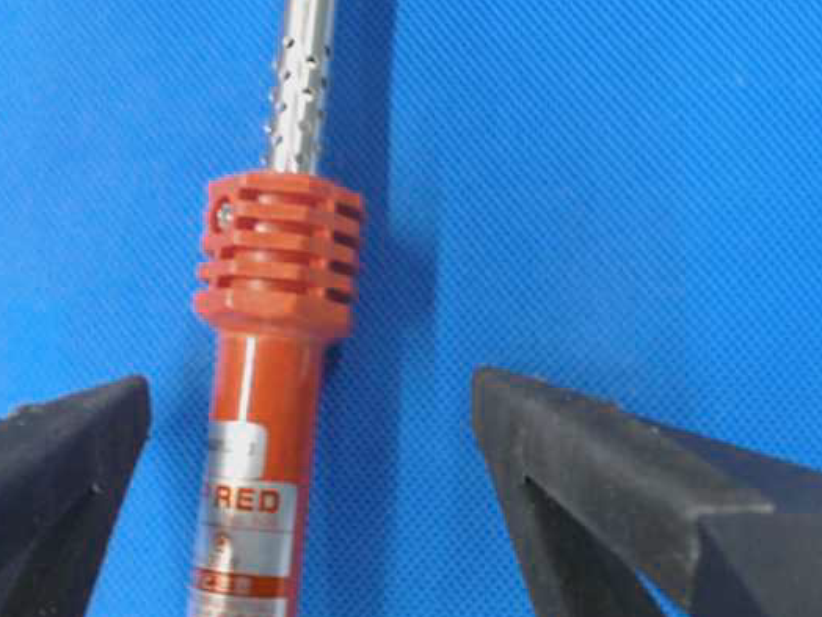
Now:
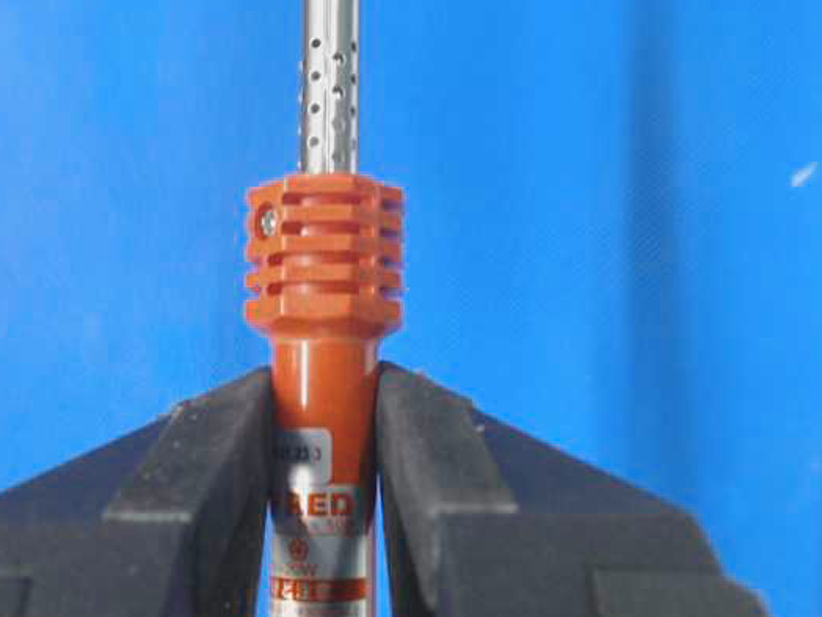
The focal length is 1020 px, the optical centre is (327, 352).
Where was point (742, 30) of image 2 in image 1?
out of view
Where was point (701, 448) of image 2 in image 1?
[798, 449]
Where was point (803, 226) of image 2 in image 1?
out of view
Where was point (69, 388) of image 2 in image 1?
out of view
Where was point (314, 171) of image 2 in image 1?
moved
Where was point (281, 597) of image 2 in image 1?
moved
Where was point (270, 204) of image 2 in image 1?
moved
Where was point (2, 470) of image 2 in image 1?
out of view
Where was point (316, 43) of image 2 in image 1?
moved
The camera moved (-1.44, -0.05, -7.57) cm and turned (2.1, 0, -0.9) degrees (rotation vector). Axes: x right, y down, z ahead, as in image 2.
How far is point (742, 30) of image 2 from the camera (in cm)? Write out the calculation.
In image 1: out of view, so can't triangulate
Estimated depth ≈ 22.3 cm
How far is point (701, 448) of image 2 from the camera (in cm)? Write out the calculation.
In image 1: (798, 449)
Lens distortion: small
Corrected for the turn = (798, 449) rotated by (-2.1, 0, 0.9) degrees = (798, 494)
Disparity in x = 798 - 701 = 97 px
Pixels from centre = 798 - 327 = 471 px
Depth = (focal length * move right - pixels from centre * move ahead) / disparity = (1020 * (-1.44) - 471 * (-7.57)) / 97 = (-1468.8 - (-3565.47)) / 97 = 2096.67 / 97 = 21.6 cm
